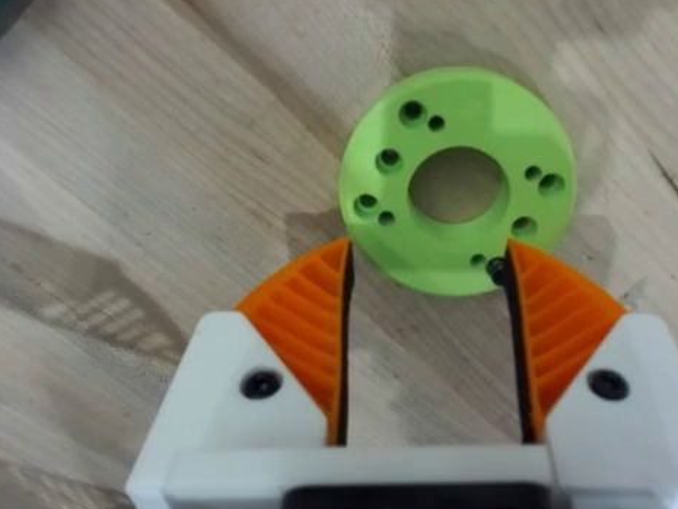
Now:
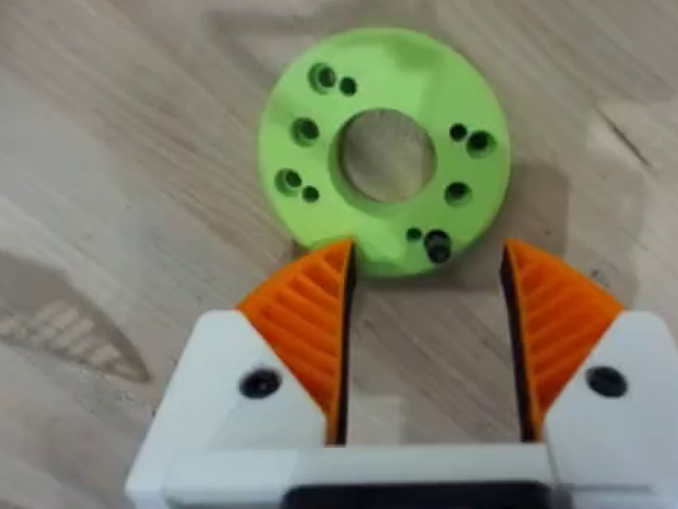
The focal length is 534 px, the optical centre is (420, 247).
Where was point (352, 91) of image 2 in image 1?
[439, 128]
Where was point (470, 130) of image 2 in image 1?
[543, 172]
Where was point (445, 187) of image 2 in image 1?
[513, 220]
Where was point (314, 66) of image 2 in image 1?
[406, 102]
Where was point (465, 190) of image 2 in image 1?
[531, 224]
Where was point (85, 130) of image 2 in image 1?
[156, 132]
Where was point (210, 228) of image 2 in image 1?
[273, 233]
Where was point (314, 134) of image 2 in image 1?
[397, 165]
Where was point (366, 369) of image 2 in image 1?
[406, 367]
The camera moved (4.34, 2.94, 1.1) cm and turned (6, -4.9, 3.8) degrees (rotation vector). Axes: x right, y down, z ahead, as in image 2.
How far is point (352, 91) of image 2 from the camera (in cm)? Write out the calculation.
Same point in image 1: (439, 128)
Lens distortion: small
With the camera's turn undone = (439, 128) rotated by (-6, 4.9, -3.8) degrees = (478, 183)
Disparity in x = 478 − 352 = 126 px
Pixels from centre = 478 − 420 = 58 px
Depth = (focal length × move right − pixels from centre × move ahead) ÷ disparity = (534 × 4.34 − 58 × 1.1) ÷ 126 = (2317.56 − 63.8) ÷ 126 = 2253.76 ÷ 126 = 17.9 cm
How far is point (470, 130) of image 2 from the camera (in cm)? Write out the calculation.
Same point in image 1: (543, 172)
Lens distortion: small
With the camera's turn undone = (543, 172) rotated by (-6, 4.9, -3.8) degrees = (587, 218)
Disparity in x = 587 − 470 = 117 px
Pixels from centre = 587 − 420 = 167 px
Depth = (focal length × move right − pixels from centre × move ahead) ÷ disparity = (534 × 4.34 − 167 × 1.1) ÷ 117 = (2317.56 − 183.7) ÷ 117 = 2133.86 ÷ 117 = 18.2 cm
